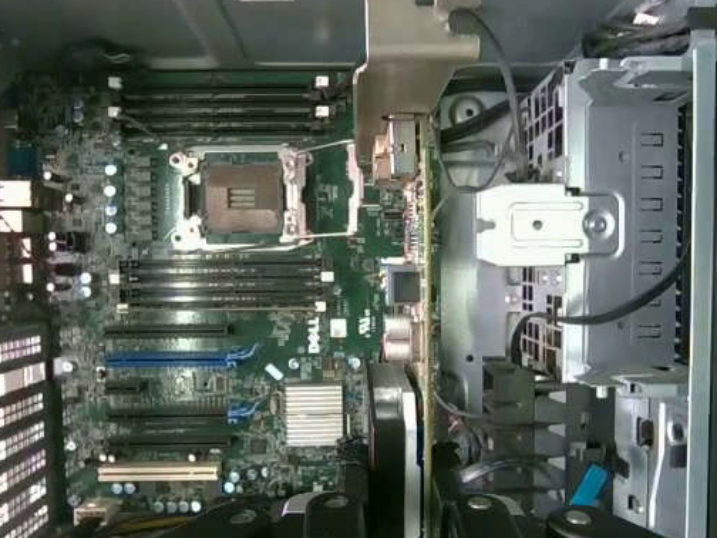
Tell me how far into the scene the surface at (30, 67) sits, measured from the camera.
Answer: 39.9 centimeters
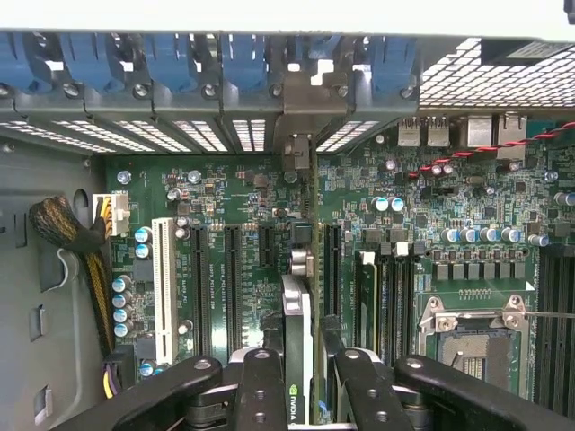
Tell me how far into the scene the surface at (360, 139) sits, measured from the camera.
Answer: 16.5 centimeters
